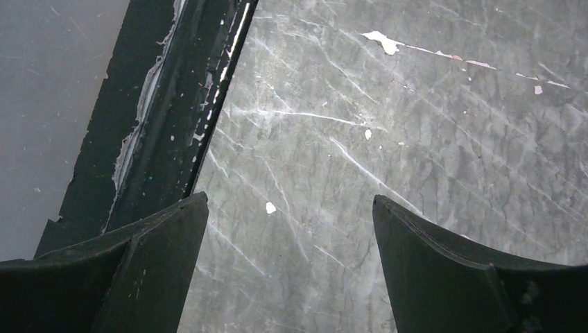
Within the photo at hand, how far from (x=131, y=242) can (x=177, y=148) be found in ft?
0.68

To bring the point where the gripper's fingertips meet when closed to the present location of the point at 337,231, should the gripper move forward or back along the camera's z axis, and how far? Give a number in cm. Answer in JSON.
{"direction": "forward", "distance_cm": 10.9}

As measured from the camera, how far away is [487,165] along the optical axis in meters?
0.25

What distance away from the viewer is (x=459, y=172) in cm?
24.9

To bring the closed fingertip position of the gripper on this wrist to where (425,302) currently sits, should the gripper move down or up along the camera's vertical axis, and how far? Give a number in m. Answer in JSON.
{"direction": "down", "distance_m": 0.021}

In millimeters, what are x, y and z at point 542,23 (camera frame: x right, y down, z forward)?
(203, -118, 249)

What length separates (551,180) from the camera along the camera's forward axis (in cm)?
24.0

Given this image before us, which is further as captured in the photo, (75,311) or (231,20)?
(231,20)

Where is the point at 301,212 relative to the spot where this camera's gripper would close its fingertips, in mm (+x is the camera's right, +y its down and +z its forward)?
(8, 23, 113)

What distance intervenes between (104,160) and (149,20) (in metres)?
0.14

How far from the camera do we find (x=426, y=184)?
0.826 feet

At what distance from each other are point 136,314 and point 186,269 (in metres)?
0.04

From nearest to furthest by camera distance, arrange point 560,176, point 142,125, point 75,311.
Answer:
point 75,311 → point 560,176 → point 142,125

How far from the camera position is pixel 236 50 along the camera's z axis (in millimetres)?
280

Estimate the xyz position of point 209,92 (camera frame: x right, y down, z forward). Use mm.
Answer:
(-84, -67, 280)

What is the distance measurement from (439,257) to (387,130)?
19.3 centimetres

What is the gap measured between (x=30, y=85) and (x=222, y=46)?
8.00 inches

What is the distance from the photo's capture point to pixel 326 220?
0.852ft

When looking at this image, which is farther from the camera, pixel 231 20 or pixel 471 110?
pixel 231 20

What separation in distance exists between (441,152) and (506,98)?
7.0 centimetres

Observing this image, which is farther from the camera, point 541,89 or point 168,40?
point 168,40

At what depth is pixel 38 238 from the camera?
0.943 feet

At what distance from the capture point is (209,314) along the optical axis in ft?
0.88

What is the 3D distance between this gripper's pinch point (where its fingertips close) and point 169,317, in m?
0.07

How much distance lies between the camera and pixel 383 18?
265 millimetres

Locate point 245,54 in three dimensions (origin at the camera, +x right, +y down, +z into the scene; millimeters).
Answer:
(-50, -103, 278)

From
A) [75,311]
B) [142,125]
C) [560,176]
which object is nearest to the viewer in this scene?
[75,311]
